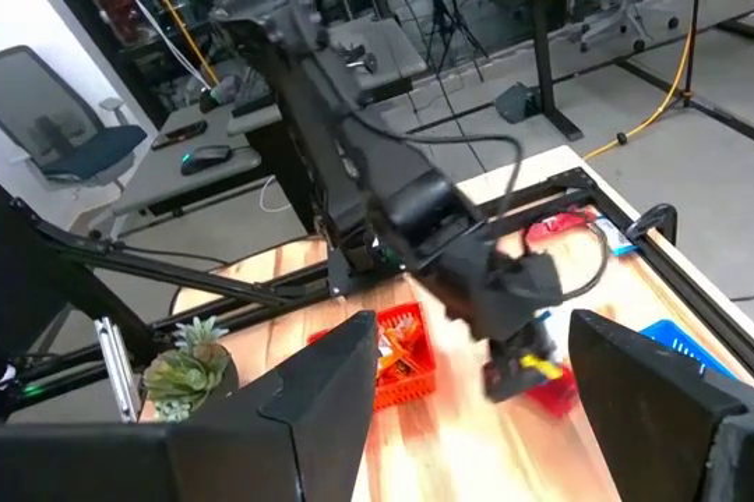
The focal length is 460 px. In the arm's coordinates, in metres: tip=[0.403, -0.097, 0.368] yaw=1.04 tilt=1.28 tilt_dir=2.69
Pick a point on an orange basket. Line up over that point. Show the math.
Orange basket: at (398, 389)
Spot straight below the gripper: below the image
Gap right in the image ≈ -0.144 m
Gap up in the image ≈ 0.233 m
Image right, in the arm's axes = (cos(yaw), sin(yaw)) = (cos(1.04), sin(1.04)) = (0.506, 0.862)
Image up, in the arm's axes = (-sin(yaw), cos(yaw)) = (-0.862, 0.506)
Move = gap right × image right + gap up × image up = -0.144 × (0.506, 0.862) + 0.233 × (-0.862, 0.506) = (-0.274, -0.006) m
New position = tip + move = (0.403, -0.097) + (-0.274, -0.006) = (0.129, -0.103) m
Length of the move = √((-0.274)² + (-0.006)²) = 0.274 m
Lined up before the move (within 0.02 m)? 0.274 ≥ 0.02, so no
